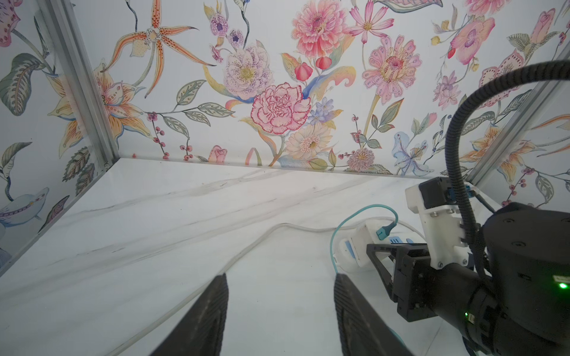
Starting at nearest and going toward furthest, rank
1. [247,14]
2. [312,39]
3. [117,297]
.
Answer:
[117,297], [247,14], [312,39]

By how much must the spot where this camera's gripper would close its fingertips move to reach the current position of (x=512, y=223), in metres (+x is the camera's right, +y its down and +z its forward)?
(0.168, -0.016, 0.050)

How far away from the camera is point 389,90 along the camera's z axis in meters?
0.547

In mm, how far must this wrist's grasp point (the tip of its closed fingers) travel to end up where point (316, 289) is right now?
265

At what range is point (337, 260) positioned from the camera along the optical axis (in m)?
0.370

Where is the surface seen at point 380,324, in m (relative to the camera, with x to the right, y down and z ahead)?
(0.032, 0.046, 0.065)

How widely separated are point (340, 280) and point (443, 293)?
7.16 inches

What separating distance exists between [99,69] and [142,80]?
0.084 metres

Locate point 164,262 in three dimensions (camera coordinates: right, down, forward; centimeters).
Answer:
(-18.8, 13.3, 31.7)

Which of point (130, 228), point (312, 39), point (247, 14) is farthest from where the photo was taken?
point (312, 39)

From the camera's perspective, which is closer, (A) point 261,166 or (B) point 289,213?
(B) point 289,213

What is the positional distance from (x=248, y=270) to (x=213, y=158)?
1.148 ft

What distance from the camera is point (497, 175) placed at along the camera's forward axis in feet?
2.274

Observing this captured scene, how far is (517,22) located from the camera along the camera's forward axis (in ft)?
1.634

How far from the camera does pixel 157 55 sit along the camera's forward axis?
1.444ft

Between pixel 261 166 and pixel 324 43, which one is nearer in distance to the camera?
pixel 324 43

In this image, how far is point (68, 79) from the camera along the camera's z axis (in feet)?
1.353

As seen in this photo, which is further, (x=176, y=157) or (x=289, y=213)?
(x=176, y=157)

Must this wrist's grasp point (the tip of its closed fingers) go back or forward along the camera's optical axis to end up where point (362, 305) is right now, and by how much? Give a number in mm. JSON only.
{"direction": "back", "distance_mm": 23}

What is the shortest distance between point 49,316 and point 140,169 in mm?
301

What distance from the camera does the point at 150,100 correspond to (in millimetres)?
485

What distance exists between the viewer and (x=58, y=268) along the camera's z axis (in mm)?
287

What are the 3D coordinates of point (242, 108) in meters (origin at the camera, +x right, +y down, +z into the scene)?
(-0.102, -0.159, 0.521)

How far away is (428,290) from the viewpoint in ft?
0.691

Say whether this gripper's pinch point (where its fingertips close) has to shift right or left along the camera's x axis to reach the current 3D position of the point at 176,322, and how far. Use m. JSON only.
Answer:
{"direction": "left", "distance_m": 0.137}

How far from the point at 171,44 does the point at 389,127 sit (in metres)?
0.603
